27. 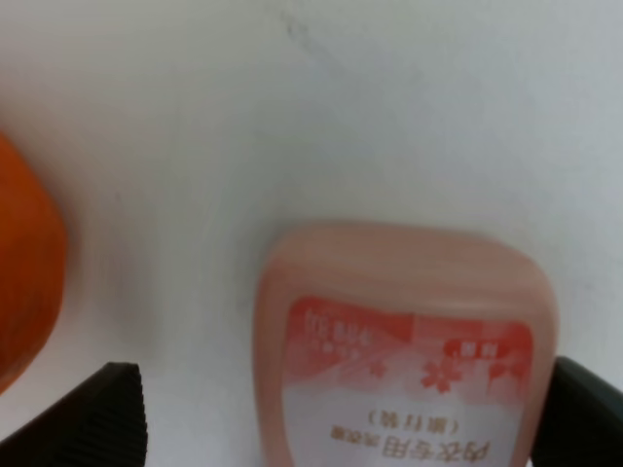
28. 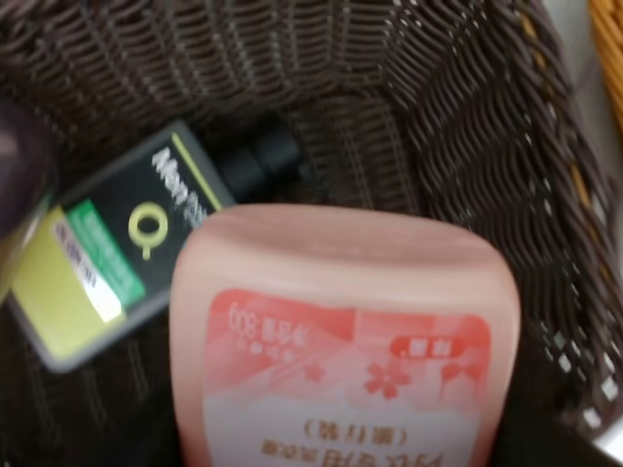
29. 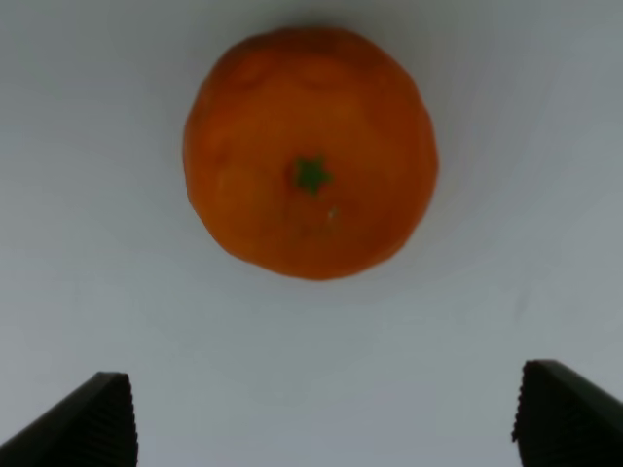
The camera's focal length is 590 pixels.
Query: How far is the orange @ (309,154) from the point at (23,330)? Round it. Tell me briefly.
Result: About 17 centimeters apart.
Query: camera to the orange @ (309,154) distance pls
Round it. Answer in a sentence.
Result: It's roughly 15 centimeters from the lens.
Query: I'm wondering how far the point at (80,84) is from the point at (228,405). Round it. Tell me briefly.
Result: About 14 centimeters apart.
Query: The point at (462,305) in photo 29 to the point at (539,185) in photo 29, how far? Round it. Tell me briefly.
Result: Roughly 5 centimeters.
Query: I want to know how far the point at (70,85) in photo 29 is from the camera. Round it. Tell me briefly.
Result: Depth: 22 centimeters.
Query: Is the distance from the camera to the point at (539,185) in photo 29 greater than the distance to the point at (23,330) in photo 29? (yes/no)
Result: No.
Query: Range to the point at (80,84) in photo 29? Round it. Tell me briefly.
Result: Around 22 centimeters.
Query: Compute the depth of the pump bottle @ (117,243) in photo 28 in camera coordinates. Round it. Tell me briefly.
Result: Estimated at 25 centimeters.
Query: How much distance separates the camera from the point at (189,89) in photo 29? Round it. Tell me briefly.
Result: 22 centimeters or so.
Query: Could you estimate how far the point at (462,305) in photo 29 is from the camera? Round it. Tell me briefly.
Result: 23 centimeters.
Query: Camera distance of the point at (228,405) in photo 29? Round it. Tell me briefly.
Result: 25 centimeters, roughly.
